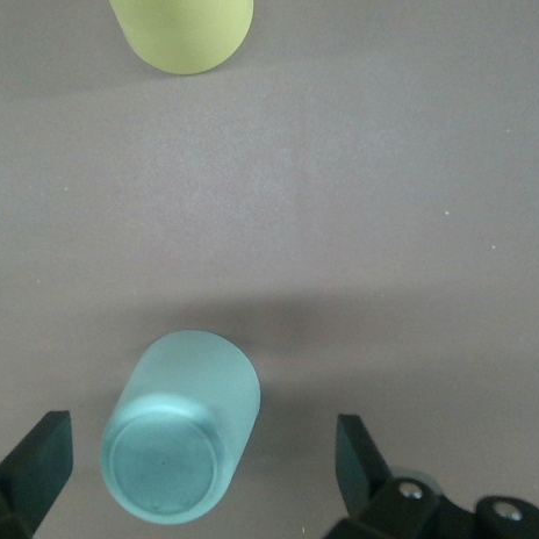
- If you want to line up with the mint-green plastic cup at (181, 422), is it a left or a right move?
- left
